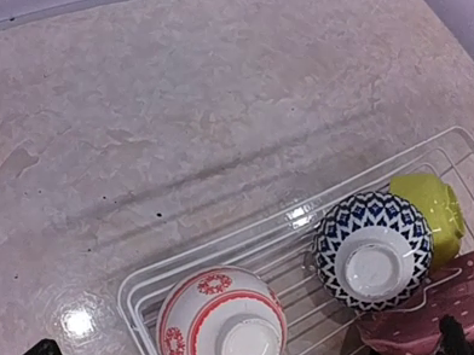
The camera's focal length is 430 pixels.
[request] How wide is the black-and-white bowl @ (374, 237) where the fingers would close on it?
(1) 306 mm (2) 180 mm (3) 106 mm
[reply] (3)
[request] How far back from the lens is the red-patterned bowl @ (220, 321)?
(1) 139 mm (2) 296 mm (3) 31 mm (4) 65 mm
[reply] (2)
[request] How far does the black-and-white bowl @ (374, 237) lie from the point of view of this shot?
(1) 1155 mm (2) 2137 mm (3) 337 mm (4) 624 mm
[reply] (3)
